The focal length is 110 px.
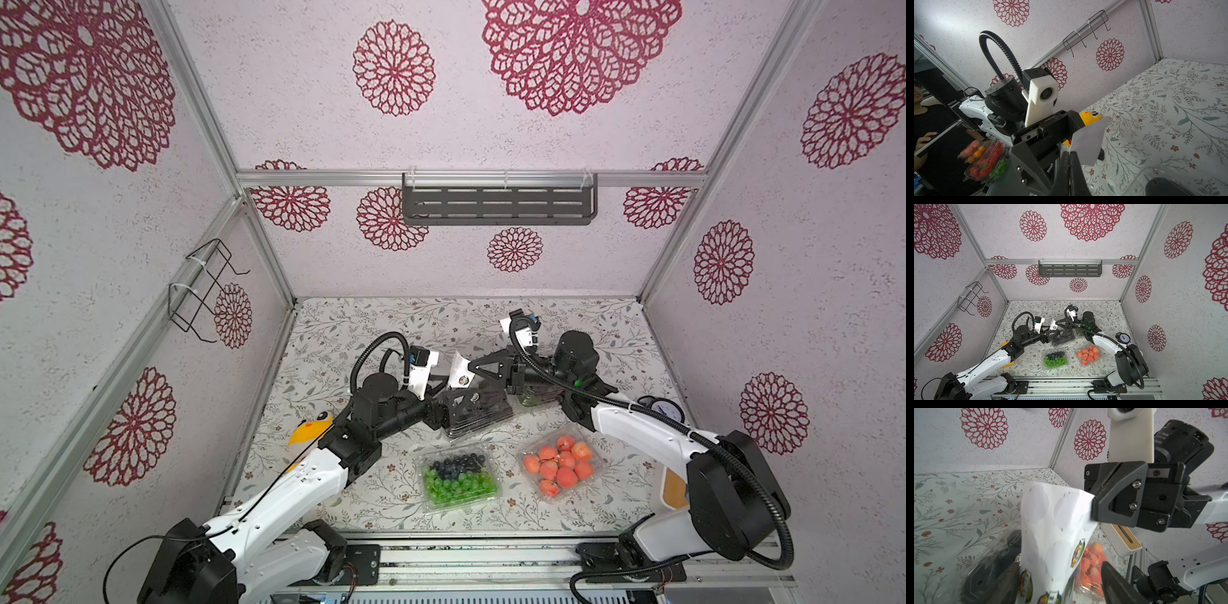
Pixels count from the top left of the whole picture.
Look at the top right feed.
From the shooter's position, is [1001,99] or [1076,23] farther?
[1076,23]

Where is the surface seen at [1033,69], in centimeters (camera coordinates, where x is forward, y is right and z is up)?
(13.7, -4.5, 3.1)

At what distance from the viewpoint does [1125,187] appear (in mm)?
296

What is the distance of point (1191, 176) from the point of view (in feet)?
0.80

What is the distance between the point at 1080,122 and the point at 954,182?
42.98 inches

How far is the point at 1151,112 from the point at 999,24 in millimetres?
784

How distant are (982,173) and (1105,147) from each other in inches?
27.33

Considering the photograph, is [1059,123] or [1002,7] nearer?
[1059,123]

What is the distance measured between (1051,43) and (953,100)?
687 mm

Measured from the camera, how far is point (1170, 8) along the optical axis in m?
0.48

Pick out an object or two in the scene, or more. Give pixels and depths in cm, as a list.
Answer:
- yellow duck toy [1089,117]: 48.8 cm

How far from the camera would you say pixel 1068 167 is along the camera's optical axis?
0.252 ft

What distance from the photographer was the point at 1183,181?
0.25 metres

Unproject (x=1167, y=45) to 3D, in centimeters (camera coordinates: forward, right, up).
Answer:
(58.2, 52.0, 25.2)

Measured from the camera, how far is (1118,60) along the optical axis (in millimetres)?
671

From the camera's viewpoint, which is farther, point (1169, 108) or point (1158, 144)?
point (1169, 108)

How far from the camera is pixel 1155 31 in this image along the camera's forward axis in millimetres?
596

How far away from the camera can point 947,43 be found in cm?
56.6
